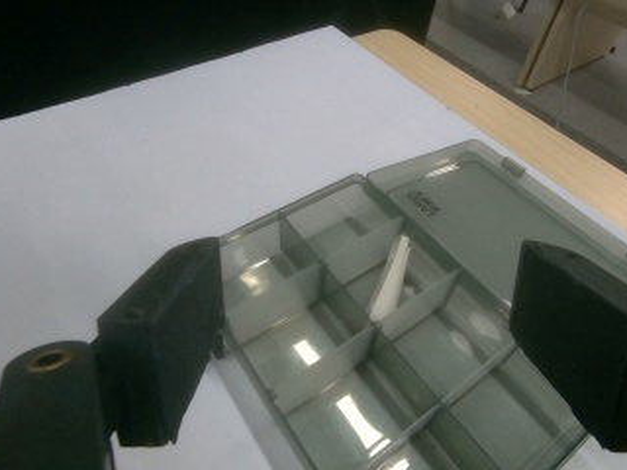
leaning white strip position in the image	(388, 281)
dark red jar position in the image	dark red jar not visible
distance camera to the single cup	single cup not found
